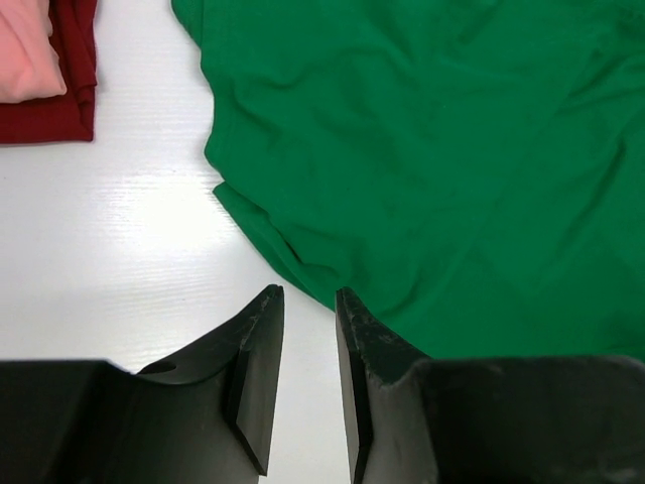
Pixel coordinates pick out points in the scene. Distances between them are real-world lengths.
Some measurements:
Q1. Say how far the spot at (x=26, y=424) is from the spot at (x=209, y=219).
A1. 12.2 inches

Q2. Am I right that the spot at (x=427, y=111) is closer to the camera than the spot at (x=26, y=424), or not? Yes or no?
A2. no

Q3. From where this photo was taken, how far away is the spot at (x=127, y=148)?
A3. 12.4 inches

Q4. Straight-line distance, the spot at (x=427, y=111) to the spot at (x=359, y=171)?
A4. 3.4 inches

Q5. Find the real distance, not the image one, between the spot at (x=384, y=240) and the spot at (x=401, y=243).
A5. 0.6 inches

